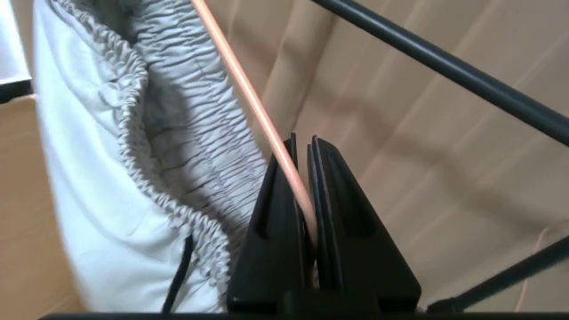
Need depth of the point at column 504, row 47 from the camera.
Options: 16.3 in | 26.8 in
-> 16.3 in
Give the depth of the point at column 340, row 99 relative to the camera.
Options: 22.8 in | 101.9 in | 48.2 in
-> 22.8 in
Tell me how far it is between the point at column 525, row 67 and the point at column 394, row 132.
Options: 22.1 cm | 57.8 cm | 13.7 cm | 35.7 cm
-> 22.1 cm
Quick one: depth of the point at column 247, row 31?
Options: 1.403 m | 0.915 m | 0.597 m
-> 0.597 m
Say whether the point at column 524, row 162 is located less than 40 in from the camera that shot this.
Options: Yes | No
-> Yes
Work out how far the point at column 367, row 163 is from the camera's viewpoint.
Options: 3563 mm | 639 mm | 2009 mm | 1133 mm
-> 639 mm
